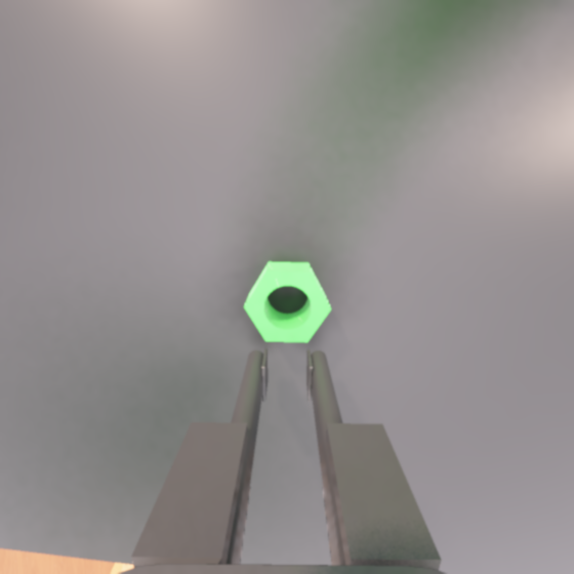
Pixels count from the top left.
Quick one: depth of the spot at pixel (544,454)?
[1] 19cm
[2] 29cm
1

How far does the nut @ (293,322) sit from the spot at pixel (368,290)?
[1] 5cm
[2] 7cm
1

What's the depth of the nut @ (293,322) in this frame?
[1] 25cm
[2] 8cm
[3] 14cm
[4] 43cm
3

